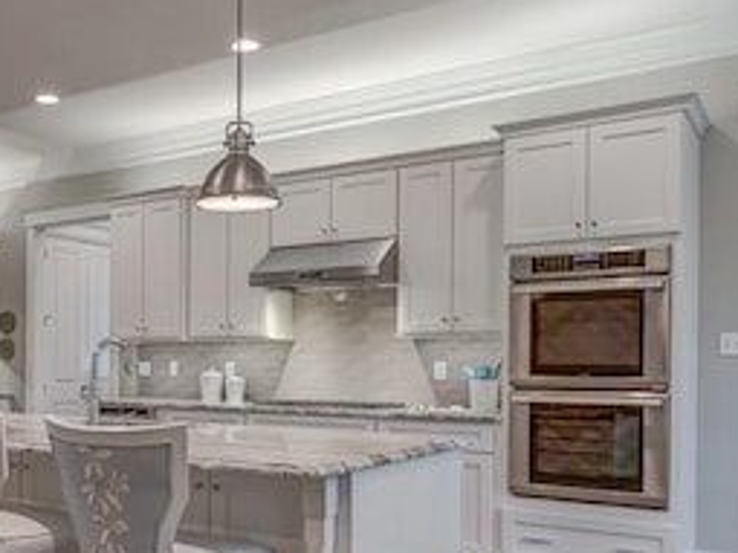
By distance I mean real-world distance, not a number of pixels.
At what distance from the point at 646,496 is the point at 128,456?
3002 mm

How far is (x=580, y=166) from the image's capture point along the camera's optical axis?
188 inches

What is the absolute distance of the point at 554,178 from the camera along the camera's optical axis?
15.8 feet

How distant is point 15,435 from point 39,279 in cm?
408

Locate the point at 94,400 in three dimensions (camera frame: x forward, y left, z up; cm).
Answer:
(319, 105, -48)

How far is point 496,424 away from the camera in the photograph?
4.82 metres

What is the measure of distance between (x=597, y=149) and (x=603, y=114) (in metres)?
0.17

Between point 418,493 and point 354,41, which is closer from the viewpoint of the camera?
point 418,493

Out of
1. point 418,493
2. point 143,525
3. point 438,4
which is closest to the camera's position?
point 143,525

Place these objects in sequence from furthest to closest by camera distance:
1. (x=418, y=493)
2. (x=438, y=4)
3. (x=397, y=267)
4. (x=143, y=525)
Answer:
(x=397, y=267), (x=438, y=4), (x=418, y=493), (x=143, y=525)

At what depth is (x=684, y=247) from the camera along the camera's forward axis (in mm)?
4679

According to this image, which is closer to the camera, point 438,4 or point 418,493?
point 418,493

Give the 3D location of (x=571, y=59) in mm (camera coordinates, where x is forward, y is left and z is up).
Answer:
(5312, -1028, 1155)

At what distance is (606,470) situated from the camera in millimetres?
4512

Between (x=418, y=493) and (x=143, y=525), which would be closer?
(x=143, y=525)

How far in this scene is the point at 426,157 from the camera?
5.35 meters

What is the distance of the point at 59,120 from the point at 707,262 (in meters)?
4.18

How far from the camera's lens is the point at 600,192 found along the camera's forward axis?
4730 millimetres

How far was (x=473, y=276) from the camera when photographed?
5.19 metres

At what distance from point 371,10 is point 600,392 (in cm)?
214

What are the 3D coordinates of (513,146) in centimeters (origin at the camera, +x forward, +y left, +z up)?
(494, -69, 66)

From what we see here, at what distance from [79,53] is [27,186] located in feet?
10.3

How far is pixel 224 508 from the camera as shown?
8.78ft
